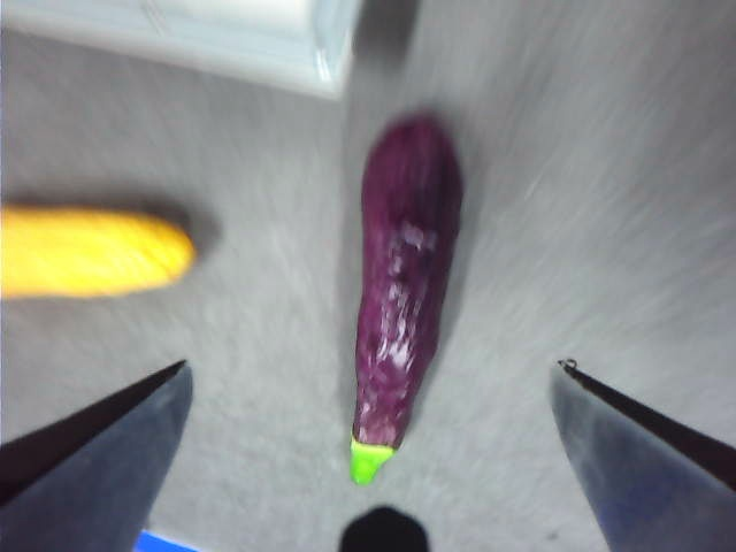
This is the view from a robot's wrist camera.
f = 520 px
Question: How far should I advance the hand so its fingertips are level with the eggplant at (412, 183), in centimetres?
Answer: Approximately 10 centimetres.

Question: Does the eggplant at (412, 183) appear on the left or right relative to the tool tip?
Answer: Right!

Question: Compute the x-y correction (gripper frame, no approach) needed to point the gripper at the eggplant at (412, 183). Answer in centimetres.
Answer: Right by 1 centimetre; up by 3 centimetres.

